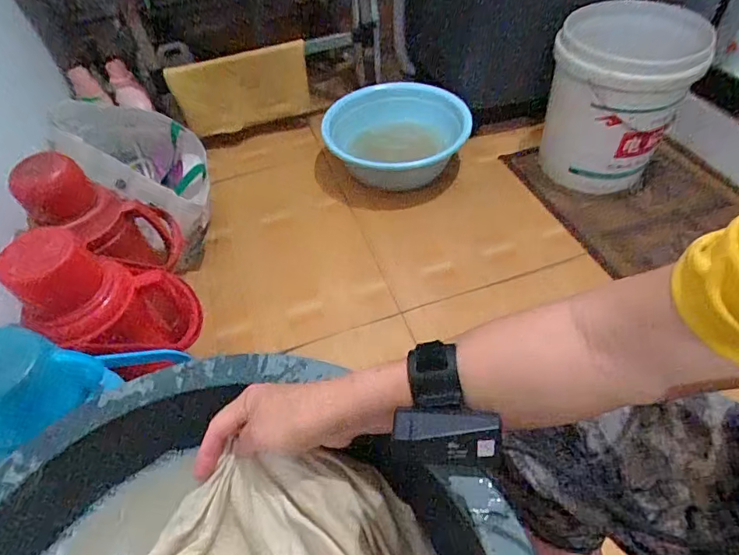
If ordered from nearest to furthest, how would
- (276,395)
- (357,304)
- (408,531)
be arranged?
1. (276,395)
2. (408,531)
3. (357,304)

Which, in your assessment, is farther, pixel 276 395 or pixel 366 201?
pixel 366 201

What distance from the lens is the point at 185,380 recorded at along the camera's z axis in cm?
43.4

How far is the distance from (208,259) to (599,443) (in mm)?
984

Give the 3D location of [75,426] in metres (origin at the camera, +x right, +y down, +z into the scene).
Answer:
(-0.262, 0.133, 0.414)

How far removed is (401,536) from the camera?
1.305 ft

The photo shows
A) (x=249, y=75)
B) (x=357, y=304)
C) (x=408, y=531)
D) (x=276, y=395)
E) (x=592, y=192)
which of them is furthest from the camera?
(x=249, y=75)

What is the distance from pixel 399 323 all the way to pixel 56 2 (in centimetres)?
114.4

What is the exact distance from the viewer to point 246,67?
3.956 ft

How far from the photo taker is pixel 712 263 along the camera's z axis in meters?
0.25

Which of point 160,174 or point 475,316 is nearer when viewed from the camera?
point 475,316

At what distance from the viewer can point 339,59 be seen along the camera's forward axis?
56.48 inches

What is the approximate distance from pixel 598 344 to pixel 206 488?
324mm

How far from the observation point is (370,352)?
973 mm

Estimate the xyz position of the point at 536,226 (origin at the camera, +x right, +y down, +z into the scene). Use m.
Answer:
(0.384, -0.116, 1.084)

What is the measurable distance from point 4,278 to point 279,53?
0.88 m

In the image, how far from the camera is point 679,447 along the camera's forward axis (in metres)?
0.35

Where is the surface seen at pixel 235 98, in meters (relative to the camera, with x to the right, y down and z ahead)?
(-0.378, -0.504, 1.315)

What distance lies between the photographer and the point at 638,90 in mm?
914

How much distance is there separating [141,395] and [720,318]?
1.447ft

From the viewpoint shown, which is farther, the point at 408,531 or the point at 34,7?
the point at 34,7

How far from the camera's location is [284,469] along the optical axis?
1.220 feet

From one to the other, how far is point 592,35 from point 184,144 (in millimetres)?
911
